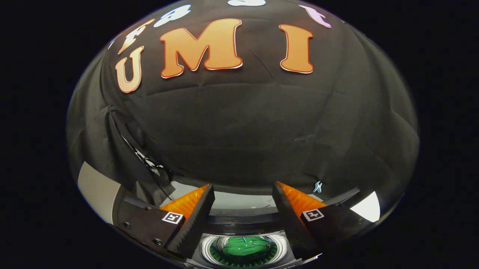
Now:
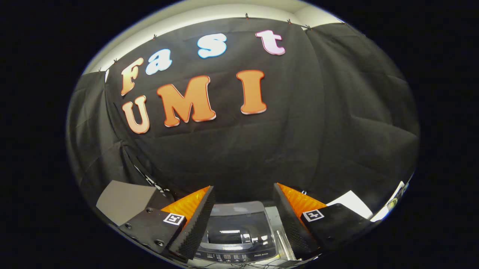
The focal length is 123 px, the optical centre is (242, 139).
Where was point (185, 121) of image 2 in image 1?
[193, 69]
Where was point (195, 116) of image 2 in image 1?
[210, 63]
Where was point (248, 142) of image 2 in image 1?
[281, 111]
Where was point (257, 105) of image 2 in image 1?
[303, 64]
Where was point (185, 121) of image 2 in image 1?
[192, 69]
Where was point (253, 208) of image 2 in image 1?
hidden
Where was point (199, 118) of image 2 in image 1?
[215, 67]
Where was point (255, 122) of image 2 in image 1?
[296, 84]
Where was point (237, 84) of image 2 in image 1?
[278, 35]
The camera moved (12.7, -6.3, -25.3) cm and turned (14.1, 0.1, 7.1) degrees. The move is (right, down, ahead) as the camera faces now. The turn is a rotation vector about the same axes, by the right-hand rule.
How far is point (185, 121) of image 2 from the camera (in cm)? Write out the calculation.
Match in image 1: (192, 69)
Lens distortion: too large to triangulate
Depth by eye: about 74.5 cm
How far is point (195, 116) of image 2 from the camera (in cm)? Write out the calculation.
Match in image 1: (210, 63)
Lens distortion: too large to triangulate
Depth by eye: about 73.5 cm
